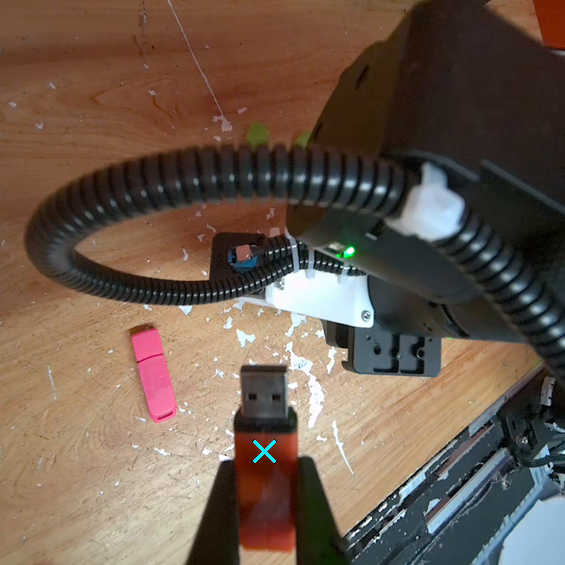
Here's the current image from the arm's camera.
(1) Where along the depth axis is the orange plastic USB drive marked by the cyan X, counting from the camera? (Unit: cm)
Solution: 8.4
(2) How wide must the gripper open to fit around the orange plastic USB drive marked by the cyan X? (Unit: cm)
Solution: 1.6
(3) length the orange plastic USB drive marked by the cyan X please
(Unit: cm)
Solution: 4.4
